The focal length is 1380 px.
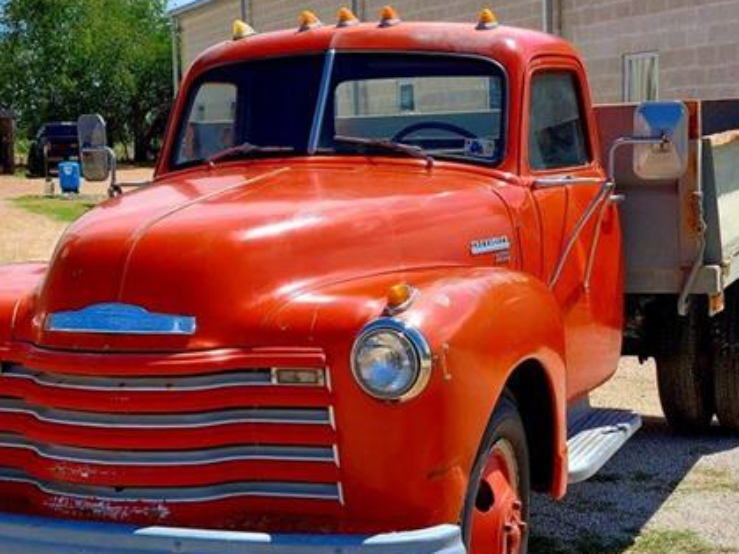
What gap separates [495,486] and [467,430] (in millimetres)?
487

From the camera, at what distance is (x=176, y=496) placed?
3.95m

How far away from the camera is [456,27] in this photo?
5726 mm

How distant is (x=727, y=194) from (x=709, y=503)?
1.56 m

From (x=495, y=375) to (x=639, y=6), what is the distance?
12343 millimetres

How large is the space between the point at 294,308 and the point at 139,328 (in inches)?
17.9

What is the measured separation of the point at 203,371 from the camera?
389 cm

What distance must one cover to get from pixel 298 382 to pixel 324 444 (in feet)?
0.62

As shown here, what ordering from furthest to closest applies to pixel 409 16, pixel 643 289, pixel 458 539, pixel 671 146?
pixel 409 16 → pixel 643 289 → pixel 671 146 → pixel 458 539

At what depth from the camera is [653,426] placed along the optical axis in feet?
26.9

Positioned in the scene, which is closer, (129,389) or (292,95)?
(129,389)

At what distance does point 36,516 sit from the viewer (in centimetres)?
401

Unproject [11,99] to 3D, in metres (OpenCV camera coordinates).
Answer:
(-14.77, -7.34, 56.42)

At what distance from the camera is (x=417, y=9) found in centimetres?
2076

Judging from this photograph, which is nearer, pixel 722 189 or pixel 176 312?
pixel 176 312

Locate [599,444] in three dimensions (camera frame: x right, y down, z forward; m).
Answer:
(0.90, 0.66, 5.44)

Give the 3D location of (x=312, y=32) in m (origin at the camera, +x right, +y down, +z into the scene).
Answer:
(-0.24, -1.02, 5.75)

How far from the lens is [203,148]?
5.78m

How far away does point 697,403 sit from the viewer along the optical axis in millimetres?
7623

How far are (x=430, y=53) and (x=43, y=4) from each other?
5468 centimetres

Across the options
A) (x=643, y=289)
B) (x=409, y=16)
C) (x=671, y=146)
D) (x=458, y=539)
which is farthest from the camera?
(x=409, y=16)

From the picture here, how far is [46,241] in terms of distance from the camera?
21054 millimetres

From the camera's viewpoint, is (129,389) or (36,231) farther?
(36,231)
